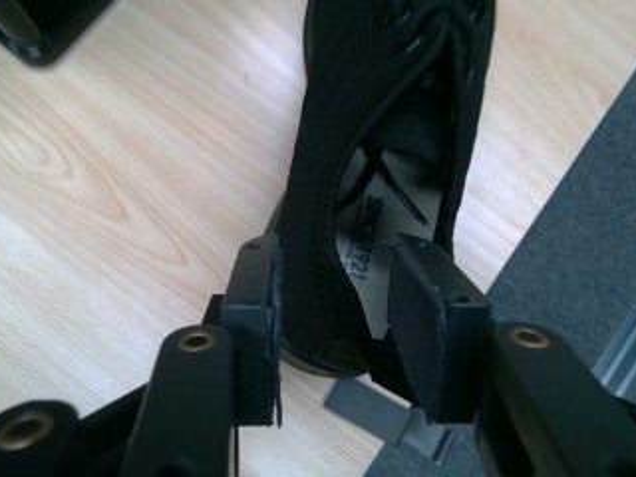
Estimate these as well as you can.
Operator: Which is closer: the point at 146,108, the point at 450,364?
Robot: The point at 450,364
Operator: Distance between the point at 146,108 and the point at 163,46 please
Robot: 3.7cm
Operator: How far does the point at 163,46 lie from the point of view of this shot?
Robot: 23.6cm
Operator: Report the depth value at the point at 4,38.
Robot: 21.7cm
Operator: Which is nearer to the camera, would you say: the point at 88,336 or the point at 513,52?
Robot: The point at 88,336
Operator: Report the depth value at the point at 134,78.
Robot: 23.2cm
